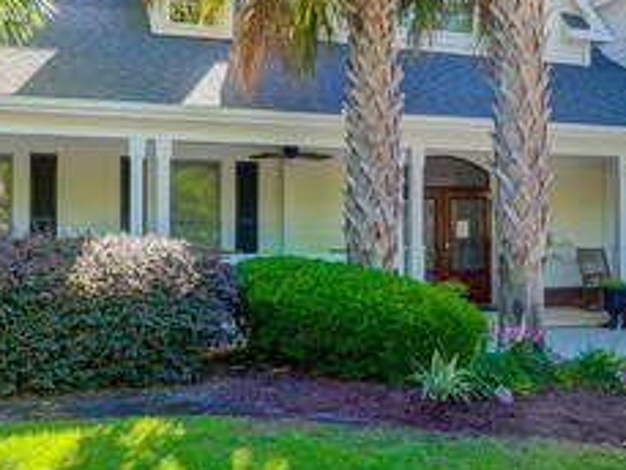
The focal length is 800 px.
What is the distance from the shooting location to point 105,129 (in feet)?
39.1

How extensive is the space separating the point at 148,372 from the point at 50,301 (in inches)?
40.4

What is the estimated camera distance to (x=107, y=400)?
708 cm

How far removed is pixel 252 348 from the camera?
8.18 m

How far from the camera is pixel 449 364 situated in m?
6.51

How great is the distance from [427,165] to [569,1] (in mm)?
4617

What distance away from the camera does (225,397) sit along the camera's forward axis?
695 centimetres

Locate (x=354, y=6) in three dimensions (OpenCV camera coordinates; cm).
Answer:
(50, -252, 893)

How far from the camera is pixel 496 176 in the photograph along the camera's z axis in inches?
344

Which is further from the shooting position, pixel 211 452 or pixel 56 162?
pixel 56 162

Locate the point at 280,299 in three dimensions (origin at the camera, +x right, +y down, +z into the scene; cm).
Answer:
(-25, 60, 763)

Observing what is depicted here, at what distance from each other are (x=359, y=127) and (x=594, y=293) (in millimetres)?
7857

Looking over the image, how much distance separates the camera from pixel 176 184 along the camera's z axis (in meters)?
14.5

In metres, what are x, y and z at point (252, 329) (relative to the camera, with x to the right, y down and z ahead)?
(-0.53, 0.92, 8.04)

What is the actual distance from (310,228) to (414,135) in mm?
3046

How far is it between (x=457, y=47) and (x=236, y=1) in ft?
15.2

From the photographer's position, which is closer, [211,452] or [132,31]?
[211,452]

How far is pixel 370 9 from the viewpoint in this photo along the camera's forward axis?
8.72m

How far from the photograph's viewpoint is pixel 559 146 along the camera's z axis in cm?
1321

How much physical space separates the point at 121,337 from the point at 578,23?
12.7 meters
